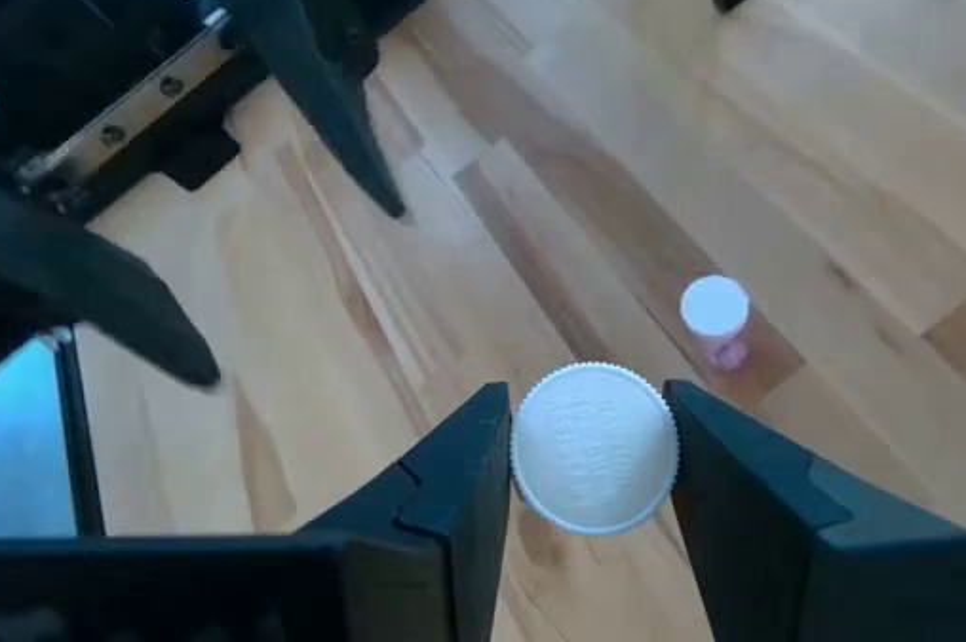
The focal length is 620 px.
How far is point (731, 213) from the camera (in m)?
0.33
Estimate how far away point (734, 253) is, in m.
0.32
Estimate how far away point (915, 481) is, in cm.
25.6
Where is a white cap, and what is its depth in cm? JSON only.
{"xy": [594, 430], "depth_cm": 9.7}
